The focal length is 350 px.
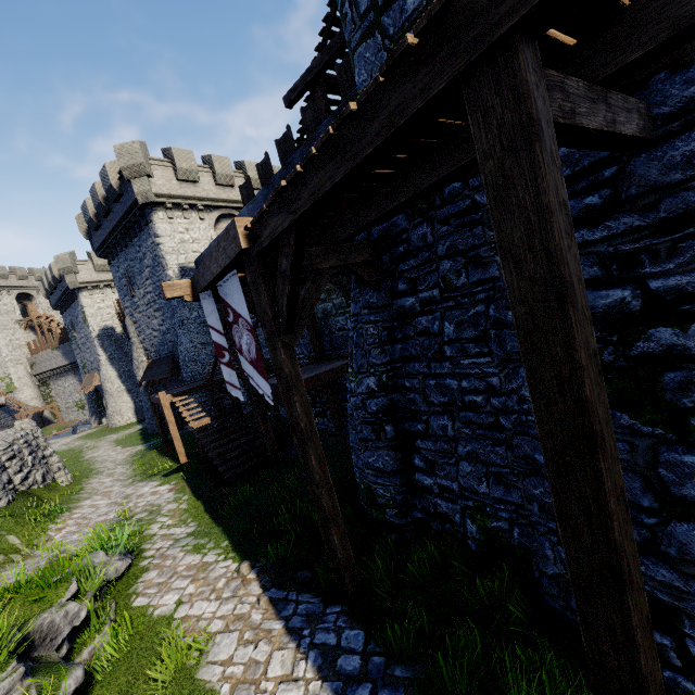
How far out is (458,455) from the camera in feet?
17.6

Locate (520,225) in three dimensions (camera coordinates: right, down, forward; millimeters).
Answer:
(979, -690, 1964)

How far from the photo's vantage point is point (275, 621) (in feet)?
17.5

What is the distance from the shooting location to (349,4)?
6035 millimetres

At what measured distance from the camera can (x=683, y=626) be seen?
10.9ft

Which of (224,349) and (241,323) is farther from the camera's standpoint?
(224,349)

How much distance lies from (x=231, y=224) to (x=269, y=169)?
11.2 m

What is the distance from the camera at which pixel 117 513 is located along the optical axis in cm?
1062

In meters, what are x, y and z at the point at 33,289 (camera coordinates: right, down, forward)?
(-47.02, -8.69, 51.97)

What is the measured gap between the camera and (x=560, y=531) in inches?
89.0

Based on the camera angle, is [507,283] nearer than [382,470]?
Yes

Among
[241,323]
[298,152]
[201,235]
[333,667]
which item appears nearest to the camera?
[333,667]

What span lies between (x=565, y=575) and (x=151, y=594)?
23.5ft

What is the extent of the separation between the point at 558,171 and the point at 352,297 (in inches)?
204

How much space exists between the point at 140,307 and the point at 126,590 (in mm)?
21752

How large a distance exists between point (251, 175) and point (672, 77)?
25.4m

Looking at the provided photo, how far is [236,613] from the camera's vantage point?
5629 millimetres

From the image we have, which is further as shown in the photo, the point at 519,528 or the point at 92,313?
the point at 92,313

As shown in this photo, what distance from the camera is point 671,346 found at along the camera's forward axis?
3232 millimetres

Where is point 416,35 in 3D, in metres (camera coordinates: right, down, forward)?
(0.41, -1.85, 2.06)

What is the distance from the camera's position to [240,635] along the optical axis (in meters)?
5.20

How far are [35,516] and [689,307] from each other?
54.9 ft

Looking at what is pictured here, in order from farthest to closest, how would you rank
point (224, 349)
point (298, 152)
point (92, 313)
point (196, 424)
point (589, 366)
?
point (92, 313)
point (196, 424)
point (298, 152)
point (224, 349)
point (589, 366)
